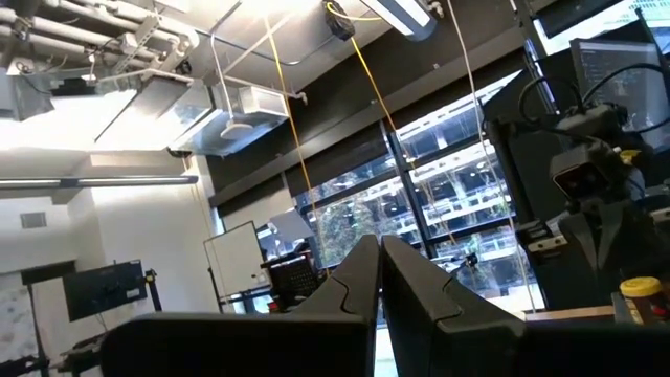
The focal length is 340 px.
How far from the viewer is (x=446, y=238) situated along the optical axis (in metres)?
3.468

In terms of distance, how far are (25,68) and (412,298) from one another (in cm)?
345.3

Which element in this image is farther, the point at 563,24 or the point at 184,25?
the point at 563,24

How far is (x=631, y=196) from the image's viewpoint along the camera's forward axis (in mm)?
353

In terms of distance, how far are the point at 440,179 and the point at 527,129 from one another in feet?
7.810

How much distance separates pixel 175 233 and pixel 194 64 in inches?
87.51

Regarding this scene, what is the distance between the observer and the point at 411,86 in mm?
3505

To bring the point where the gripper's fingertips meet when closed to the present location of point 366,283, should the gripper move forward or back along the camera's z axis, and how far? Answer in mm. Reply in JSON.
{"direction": "back", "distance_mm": 37}

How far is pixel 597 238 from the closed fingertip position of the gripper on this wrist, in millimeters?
345

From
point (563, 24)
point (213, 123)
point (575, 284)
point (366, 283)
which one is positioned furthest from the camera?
point (213, 123)

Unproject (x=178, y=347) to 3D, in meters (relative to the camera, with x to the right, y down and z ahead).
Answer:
(-0.017, 0.016, 0.035)

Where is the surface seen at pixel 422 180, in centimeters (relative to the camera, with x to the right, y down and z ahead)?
(89.5, -12.1, 359.6)

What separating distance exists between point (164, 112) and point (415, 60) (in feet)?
8.638

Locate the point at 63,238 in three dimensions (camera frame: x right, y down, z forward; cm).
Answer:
(-313.2, 52.7, 382.2)

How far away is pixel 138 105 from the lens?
127.74 inches

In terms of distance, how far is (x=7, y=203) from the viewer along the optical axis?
3559 millimetres

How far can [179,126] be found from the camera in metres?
3.774

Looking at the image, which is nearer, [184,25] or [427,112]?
[184,25]

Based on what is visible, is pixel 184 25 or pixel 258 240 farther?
pixel 258 240

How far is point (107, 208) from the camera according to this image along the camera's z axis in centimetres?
387.9

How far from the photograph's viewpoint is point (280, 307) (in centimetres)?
273.0

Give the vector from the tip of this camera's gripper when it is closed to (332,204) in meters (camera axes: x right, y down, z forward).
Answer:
(-0.077, 0.132, 3.941)

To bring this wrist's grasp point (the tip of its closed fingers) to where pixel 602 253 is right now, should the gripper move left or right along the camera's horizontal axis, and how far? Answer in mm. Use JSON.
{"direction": "right", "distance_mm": 239}

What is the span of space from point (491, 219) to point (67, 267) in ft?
15.149

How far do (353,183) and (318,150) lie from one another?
23.14 inches

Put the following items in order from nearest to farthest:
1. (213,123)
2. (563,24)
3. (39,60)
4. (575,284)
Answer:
(575,284), (39,60), (563,24), (213,123)

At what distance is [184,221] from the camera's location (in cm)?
452.4
